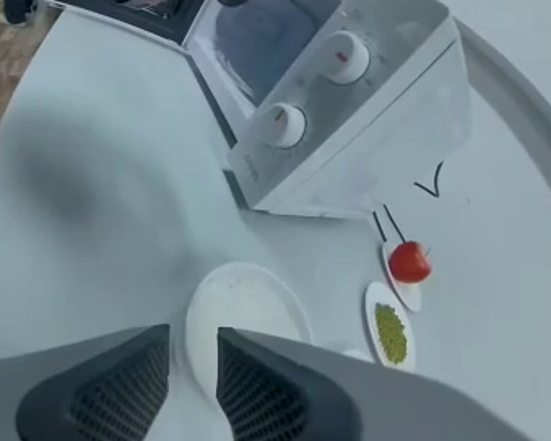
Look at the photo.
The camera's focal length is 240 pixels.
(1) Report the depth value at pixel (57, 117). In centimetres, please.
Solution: Somewhere near 15.7 centimetres.
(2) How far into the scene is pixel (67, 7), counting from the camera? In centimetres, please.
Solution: That's 24.6 centimetres.
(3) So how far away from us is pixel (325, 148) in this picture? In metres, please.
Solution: Its depth is about 0.208 metres.
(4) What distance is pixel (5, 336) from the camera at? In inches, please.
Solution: Close to 2.8 inches.
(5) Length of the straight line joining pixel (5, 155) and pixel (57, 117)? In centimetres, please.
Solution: That's roughly 6.9 centimetres.
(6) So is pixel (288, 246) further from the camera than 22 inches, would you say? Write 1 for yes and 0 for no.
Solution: 0
